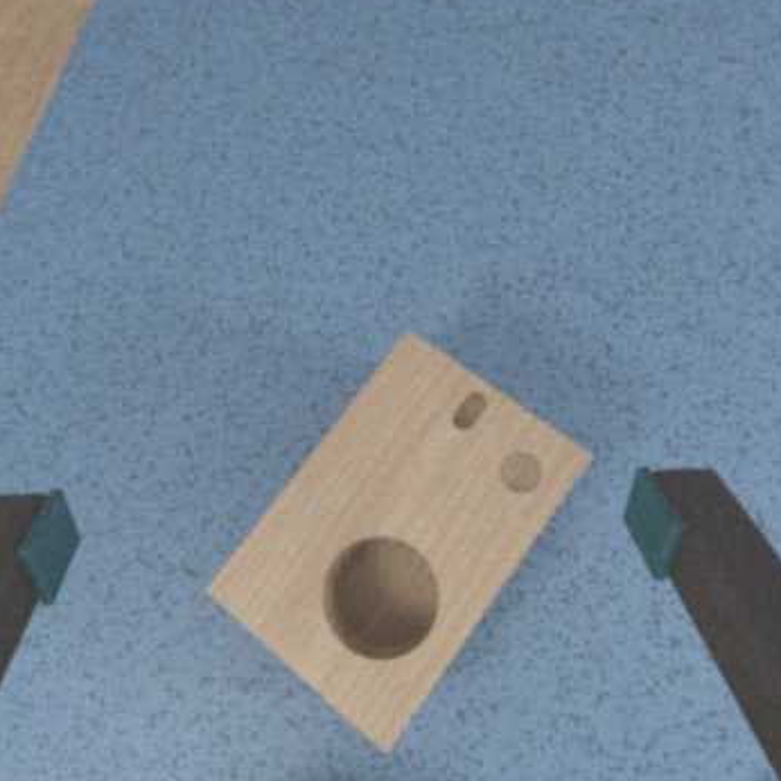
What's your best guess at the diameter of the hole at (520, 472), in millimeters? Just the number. 17
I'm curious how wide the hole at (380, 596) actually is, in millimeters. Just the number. 46
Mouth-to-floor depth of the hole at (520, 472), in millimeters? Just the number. 4
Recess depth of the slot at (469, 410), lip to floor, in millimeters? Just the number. 9
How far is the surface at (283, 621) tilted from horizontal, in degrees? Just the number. 0
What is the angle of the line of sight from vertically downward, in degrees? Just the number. 15
